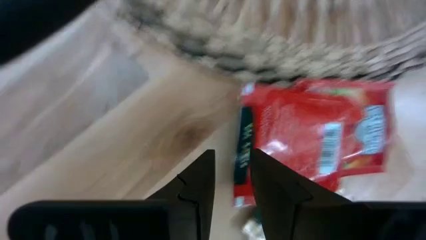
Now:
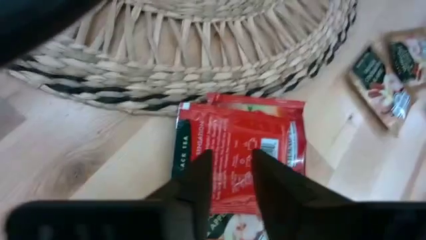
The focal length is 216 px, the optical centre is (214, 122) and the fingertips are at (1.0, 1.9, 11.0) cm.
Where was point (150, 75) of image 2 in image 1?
[266, 47]
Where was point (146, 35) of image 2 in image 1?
[264, 4]
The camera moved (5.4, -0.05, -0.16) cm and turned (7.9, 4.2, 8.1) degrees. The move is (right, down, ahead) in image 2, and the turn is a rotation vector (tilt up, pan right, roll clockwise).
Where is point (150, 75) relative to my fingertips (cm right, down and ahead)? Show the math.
Same point in image 1: (266, 47)
Lens distortion: small
Without the rotation = (266, 47) rotated by (-7.9, -4.2, -8.1) degrees = (239, 75)
Shift in x = 239 - 150 = 89 px
Pixels from centre = 239 - 214 = 25 px
Depth = (focal length * move right - pixels from centre * move ahead) / shift = (216 * 5.4 - 25 * (-0.16)) / 89 = (1166.4 - (-4)) / 89 = 1170.4 / 89 = 13.2 cm
Right of the camera = (x - centre x) * depth / focal length = (150 - 214) * 13.2 / 216 = -3.9 cm
Down from the camera = (y - centre y) * depth / focal length = (75 - 122) * 13.2 / 216 = -2.9 cm
From the fingertips = (right, down, depth) - fingertips = (-3.9, -2.9, 13.2) - (1.0, 1.9, 11.0) = (-4.9, -4.8, 2.2) cm
Would closing now pinch that exact spot? no
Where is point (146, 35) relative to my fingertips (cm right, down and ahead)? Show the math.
Same point in image 1: (264, 4)
Lens distortion: small
Without the rotation = (264, 4) rotated by (-7.9, -4.2, -8.1) degrees = (231, 37)
Shift in x = 231 - 146 = 85 px
Pixels from centre = 231 - 214 = 17 px
Depth = (focal length * move right - pixels from centre * move ahead) / shift = (216 * 5.4 - 17 * (-0.16)) / 85 = (1166.4 - (-2.72)) / 85 = 1169.12 / 85 = 13.8 cm
Right of the camera = (x - centre x) * depth / focal length = (146 - 214) * 13.8 / 216 = -4.3 cm
Down from the camera = (y - centre y) * depth / focal length = (35 - 122) * 13.8 / 216 = -5.6 cm
From the fingertips = (right, down, depth) - fingertips = (-4.3, -5.6, 13.8) - (1.0, 1.9, 11.0) = (-5.3, -7.5, 2.8) cm
Would closing now pinch that exact spot? no
